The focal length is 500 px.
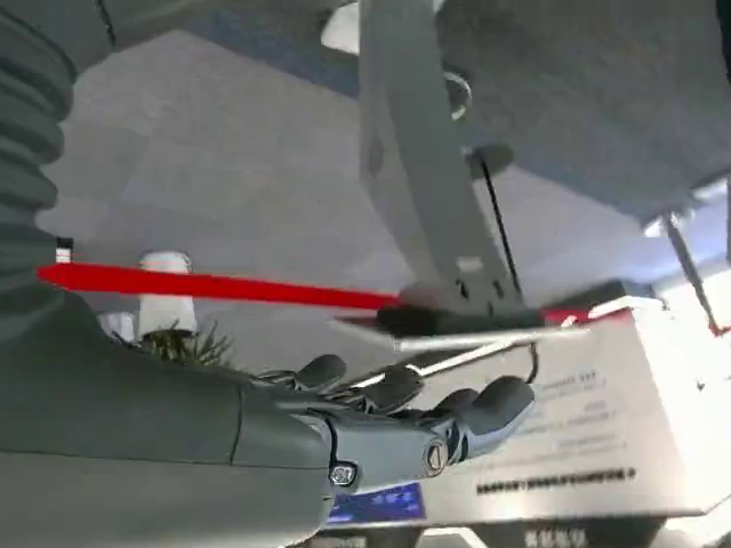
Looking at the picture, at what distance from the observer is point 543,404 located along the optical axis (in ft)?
18.040

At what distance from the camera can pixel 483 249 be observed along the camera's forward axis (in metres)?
1.140

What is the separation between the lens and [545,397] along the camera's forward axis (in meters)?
5.490

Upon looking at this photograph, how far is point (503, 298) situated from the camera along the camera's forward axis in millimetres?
1063
